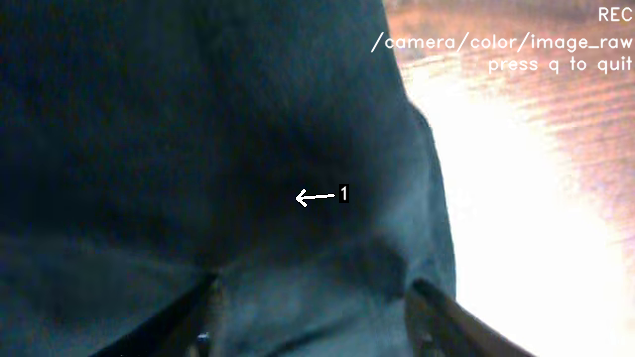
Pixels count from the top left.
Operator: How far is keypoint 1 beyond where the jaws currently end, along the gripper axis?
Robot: 0.007 meters
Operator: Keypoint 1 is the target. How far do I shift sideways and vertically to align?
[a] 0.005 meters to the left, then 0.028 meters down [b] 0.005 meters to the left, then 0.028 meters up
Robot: [b] 0.005 meters to the left, then 0.028 meters up
